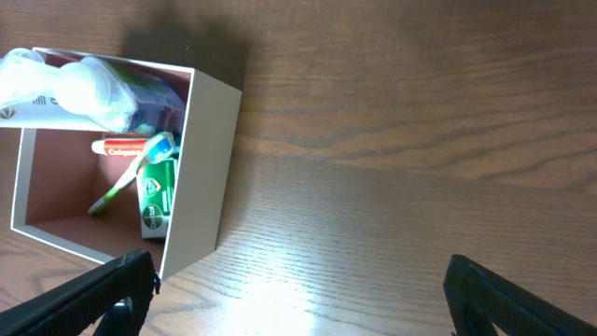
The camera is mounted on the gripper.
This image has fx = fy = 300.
would 0.5 metres of forward travel leave the gripper short of the toothbrush @ (159, 148)
(A) Yes
(B) No
Answer:
B
Should the end effector go left or right so it's aligned with the toothbrush @ (159, 148)?
(A) left
(B) right
Answer:
A
